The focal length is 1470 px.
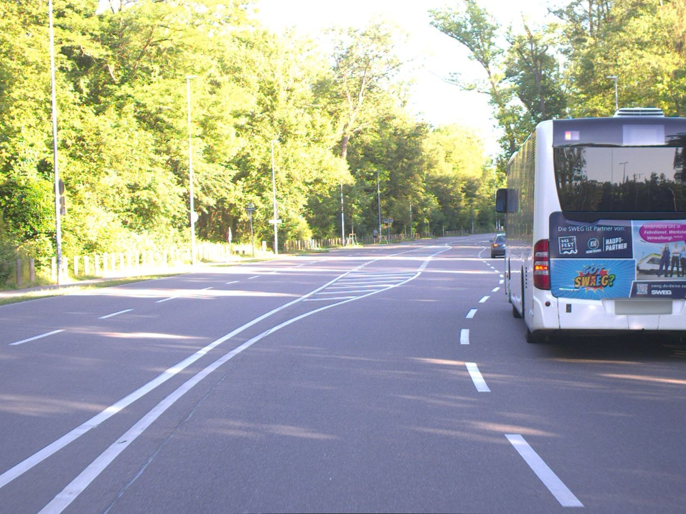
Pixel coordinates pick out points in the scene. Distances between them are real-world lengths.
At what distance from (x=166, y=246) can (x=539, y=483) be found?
6415 centimetres

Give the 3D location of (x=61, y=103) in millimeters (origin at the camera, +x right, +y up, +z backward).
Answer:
(-11798, 6402, -61488)

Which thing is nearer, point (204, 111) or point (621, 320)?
point (621, 320)

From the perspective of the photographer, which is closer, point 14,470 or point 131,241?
point 14,470

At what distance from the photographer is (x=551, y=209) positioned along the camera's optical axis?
16500mm

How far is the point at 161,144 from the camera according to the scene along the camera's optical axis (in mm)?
77075

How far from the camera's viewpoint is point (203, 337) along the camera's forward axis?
21.7 m

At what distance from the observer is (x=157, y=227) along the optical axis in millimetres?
78871

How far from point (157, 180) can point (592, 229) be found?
61996 millimetres

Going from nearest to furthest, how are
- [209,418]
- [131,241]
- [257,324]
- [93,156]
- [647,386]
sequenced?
[209,418]
[647,386]
[257,324]
[93,156]
[131,241]

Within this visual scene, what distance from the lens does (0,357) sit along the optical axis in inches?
715

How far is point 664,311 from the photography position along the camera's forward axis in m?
16.4

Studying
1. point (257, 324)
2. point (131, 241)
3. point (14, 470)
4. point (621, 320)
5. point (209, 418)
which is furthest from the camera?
point (131, 241)

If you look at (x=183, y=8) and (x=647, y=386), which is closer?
(x=647, y=386)

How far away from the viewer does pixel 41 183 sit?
5533 centimetres

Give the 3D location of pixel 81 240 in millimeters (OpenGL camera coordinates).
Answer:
(-9799, 611, -54982)

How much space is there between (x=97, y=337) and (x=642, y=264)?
8601 millimetres

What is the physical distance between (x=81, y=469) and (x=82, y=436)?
146 centimetres

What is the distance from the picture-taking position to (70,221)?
181 feet

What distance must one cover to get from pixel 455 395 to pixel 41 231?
4280cm

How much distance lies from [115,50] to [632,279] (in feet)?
212

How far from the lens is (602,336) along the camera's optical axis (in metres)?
16.4

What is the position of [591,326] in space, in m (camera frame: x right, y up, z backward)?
(2.78, -0.77, -16.43)
